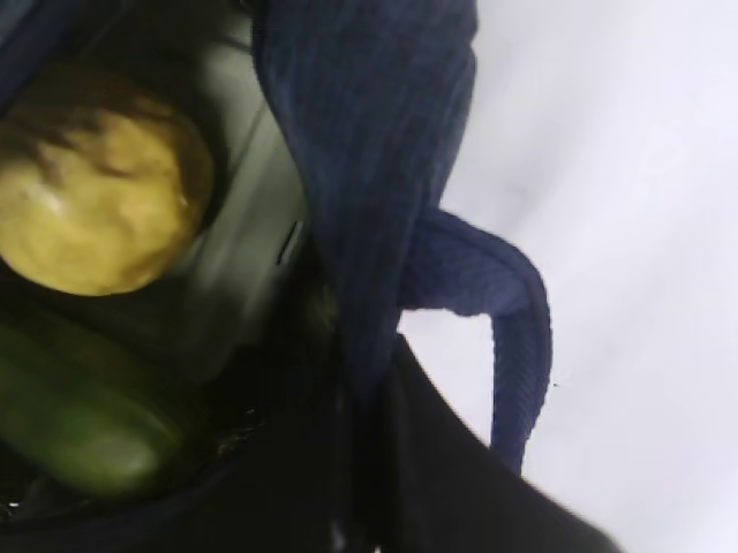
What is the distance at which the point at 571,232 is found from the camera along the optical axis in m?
0.309

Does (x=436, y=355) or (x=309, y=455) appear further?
(x=436, y=355)

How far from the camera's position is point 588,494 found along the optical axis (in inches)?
12.92

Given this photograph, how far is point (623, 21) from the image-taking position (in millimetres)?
302

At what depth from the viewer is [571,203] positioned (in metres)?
0.308

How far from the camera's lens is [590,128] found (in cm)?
30.5

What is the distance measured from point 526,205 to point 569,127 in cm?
4.7

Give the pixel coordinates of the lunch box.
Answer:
(248, 259)

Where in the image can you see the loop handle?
(513, 334)

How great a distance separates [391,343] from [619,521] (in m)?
0.300

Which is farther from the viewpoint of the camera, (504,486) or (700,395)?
(700,395)

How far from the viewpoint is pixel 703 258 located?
32.1 centimetres

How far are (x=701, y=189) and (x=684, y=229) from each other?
0.024m

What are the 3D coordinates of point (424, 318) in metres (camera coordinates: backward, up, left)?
(-0.304, -0.034, -0.029)

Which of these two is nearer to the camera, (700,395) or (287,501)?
(287,501)

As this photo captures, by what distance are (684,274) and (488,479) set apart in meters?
0.299

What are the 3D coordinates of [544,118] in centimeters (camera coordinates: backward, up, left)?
(-30.1, 7.3, -9.2)

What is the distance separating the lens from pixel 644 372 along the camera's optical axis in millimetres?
324

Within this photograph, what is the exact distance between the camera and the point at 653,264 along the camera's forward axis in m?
0.317
